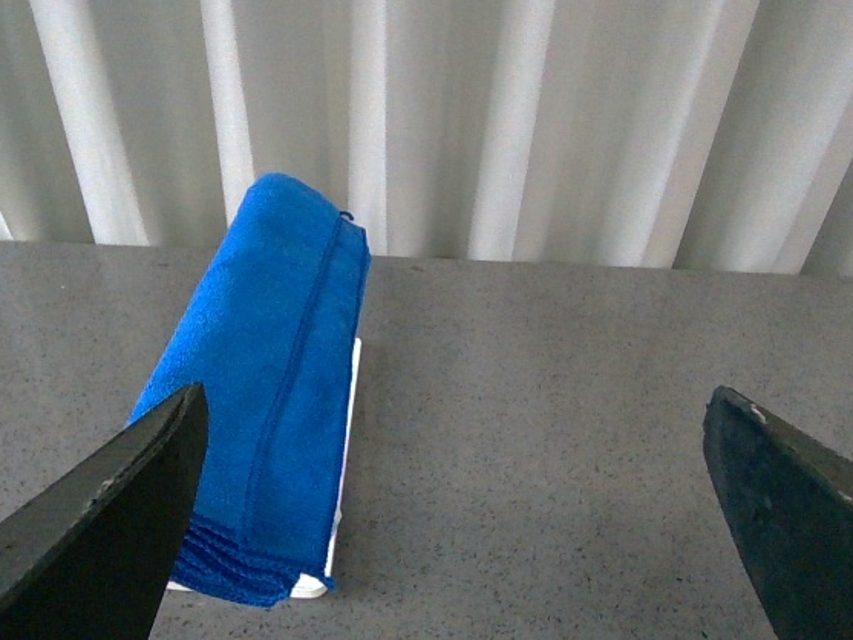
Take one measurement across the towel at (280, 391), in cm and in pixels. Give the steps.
Actual size ≈ 10.9 cm
Endpoints: (151, 377), (352, 399)
Apparent size = √((352 - 151)² + (399 - 377)²) = 202 px
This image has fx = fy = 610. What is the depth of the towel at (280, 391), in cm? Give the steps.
Distance from the camera = focal length × actual size / apparent size = 610 × 10.9 / 202 = 32.9 cm
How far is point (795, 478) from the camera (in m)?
0.080
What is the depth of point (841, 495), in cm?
7.4
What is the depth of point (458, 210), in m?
0.711
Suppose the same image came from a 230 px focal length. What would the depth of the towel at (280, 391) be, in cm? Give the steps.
Distance from the camera = focal length × actual size / apparent size = 230 × 10.9 / 202 = 12.4 cm
